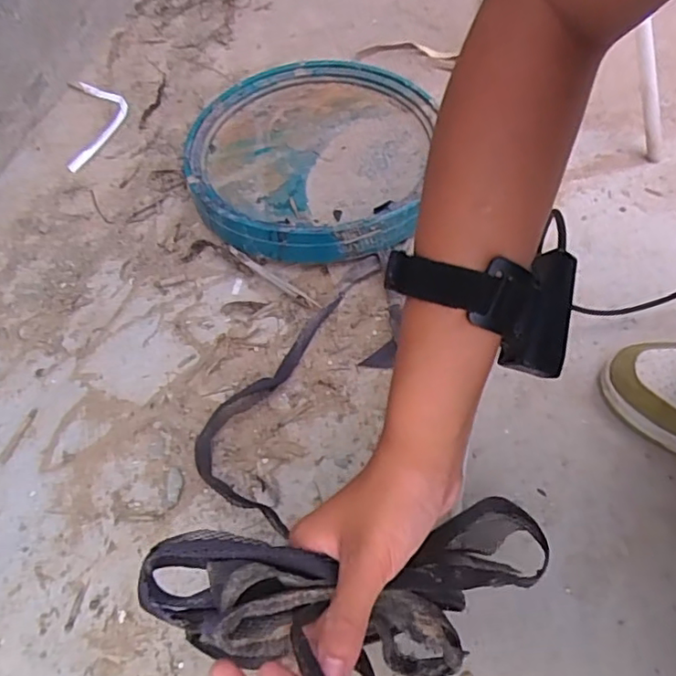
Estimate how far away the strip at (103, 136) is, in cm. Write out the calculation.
Edges: (77, 82), (75, 173)
Real span ~ 11.5 cm
Span in pixels = sqrt((77 - 75)**2 + (173 - 82)**2) = 91 px
Focal length ~ 590 px
Distance from the camera = focal length * real span / span in pixels = 590 * 11.5 / 91 = 74.6 cm
